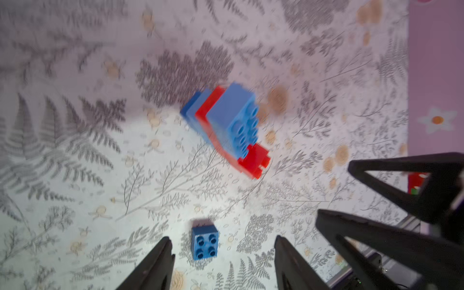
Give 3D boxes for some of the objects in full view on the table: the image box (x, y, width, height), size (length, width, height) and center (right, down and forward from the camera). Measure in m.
1. small blue toy brick: [191, 225, 28, 35]; [0.035, 0.033, 0.020]; [-0.036, 0.119, 0.208] m

